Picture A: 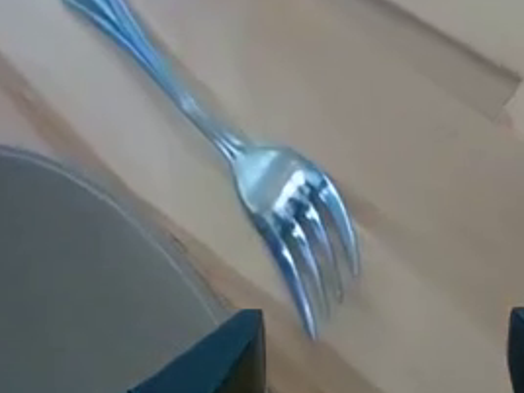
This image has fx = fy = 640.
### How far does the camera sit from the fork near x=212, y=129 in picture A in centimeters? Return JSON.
{"value_cm": 21}

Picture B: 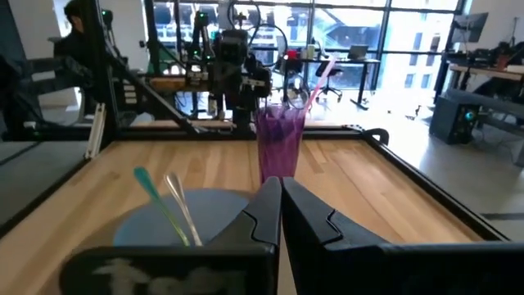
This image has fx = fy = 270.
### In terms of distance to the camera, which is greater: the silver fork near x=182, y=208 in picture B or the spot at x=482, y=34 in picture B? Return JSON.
{"value": "spot at x=482, y=34 in picture B"}

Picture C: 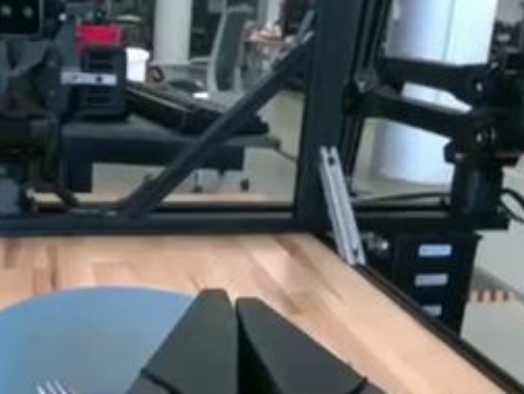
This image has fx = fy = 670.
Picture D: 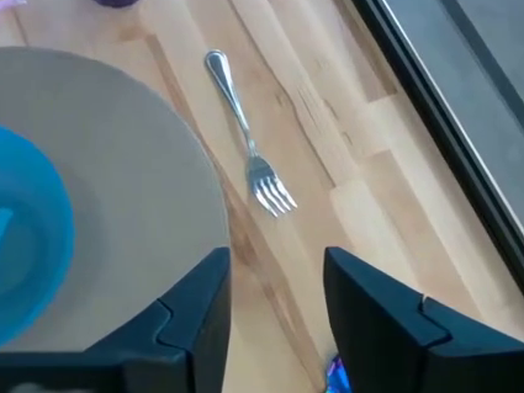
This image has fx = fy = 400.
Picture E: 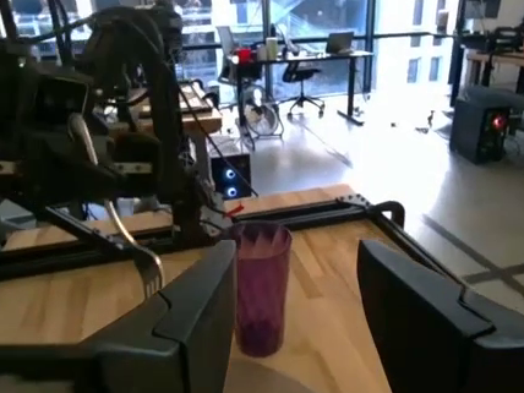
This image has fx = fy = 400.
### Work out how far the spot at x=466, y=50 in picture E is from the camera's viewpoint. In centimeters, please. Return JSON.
{"value_cm": 373}

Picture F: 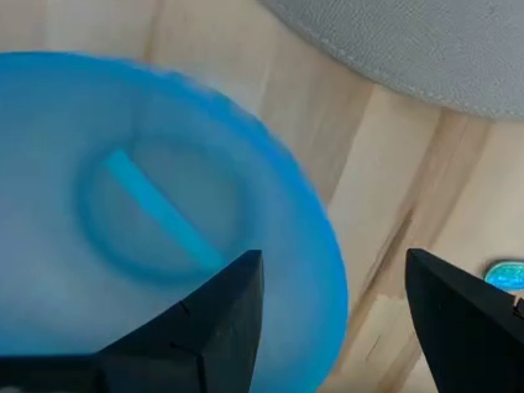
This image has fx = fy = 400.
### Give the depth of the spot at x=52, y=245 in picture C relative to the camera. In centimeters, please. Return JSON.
{"value_cm": 54}

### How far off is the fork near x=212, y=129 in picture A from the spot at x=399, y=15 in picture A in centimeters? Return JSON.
{"value_cm": 7}

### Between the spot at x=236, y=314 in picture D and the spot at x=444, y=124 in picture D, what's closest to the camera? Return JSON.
{"value": "spot at x=236, y=314 in picture D"}

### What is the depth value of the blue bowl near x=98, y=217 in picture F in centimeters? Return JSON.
{"value_cm": 20}

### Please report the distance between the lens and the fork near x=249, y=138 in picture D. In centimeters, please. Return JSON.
{"value_cm": 39}

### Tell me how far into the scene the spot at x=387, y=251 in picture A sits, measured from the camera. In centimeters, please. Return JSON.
{"value_cm": 17}

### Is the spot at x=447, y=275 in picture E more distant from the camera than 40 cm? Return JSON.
{"value": true}

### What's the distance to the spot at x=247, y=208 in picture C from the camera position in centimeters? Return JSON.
{"value_cm": 67}

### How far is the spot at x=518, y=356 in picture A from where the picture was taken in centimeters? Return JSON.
{"value_cm": 10}

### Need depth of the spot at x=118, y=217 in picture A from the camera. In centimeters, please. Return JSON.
{"value_cm": 23}

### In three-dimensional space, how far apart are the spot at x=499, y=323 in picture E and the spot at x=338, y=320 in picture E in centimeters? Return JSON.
{"value_cm": 52}

